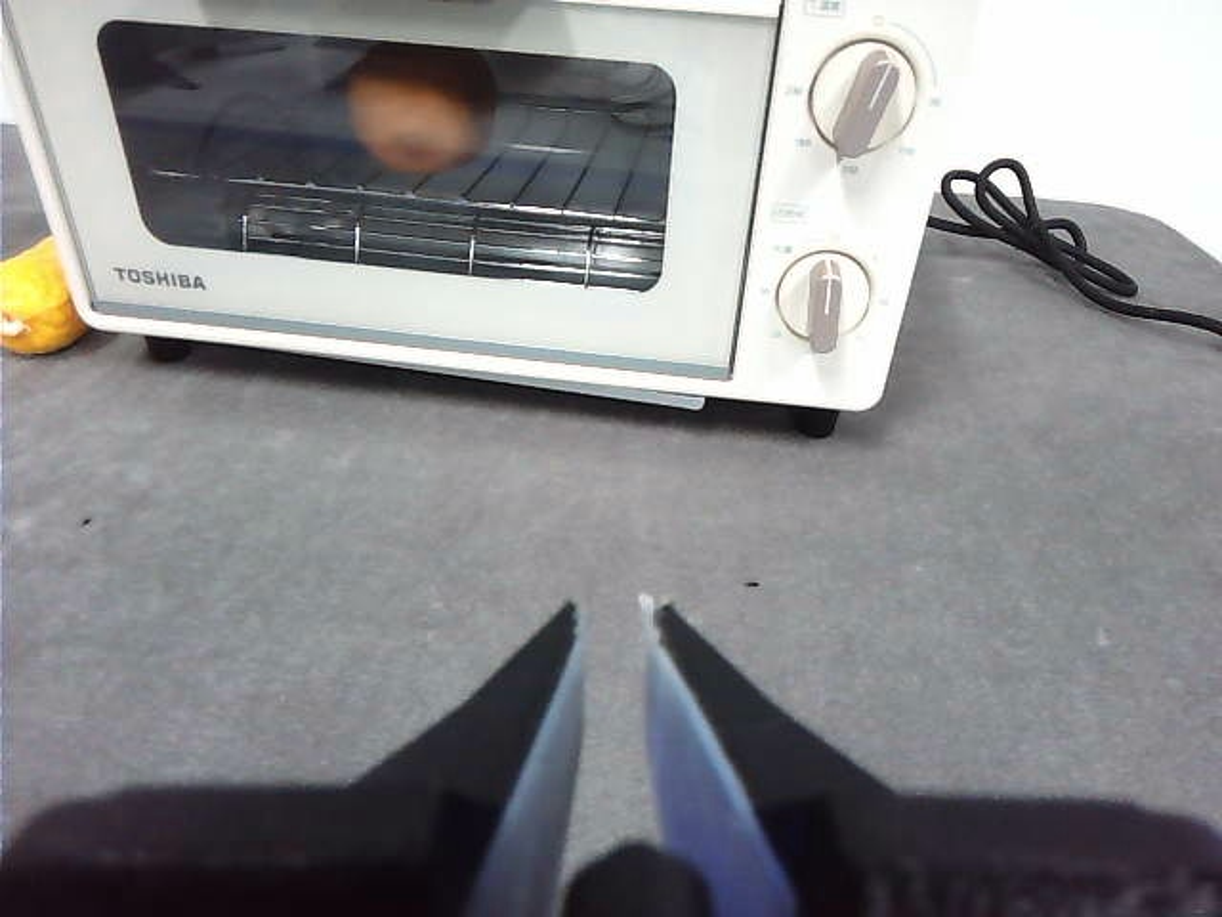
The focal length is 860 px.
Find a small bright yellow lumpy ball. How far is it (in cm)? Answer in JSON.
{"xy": [41, 323], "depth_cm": 40.3}
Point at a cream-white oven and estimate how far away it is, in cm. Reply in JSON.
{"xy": [392, 170], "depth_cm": 34.4}
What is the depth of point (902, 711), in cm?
27.5
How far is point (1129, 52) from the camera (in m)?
0.688
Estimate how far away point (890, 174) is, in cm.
31.7
